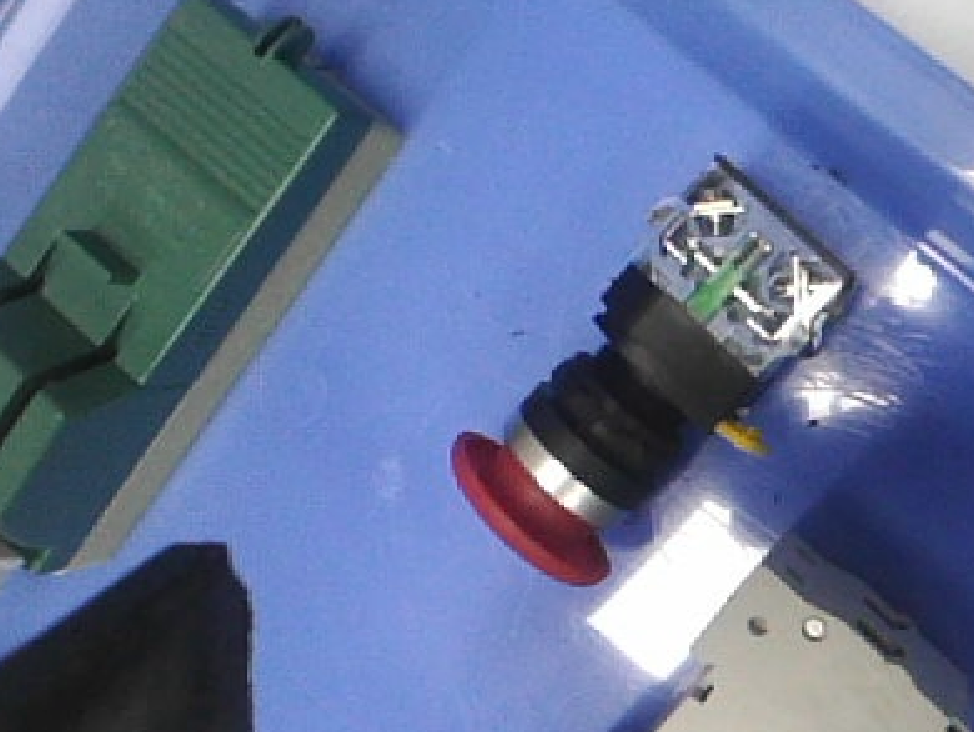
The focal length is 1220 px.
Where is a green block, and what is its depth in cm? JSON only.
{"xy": [53, 375], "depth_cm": 23.5}
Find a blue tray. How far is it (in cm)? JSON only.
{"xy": [568, 26], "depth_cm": 25.3}
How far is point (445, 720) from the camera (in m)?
0.258
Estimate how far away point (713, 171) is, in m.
0.218
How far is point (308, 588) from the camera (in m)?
0.267
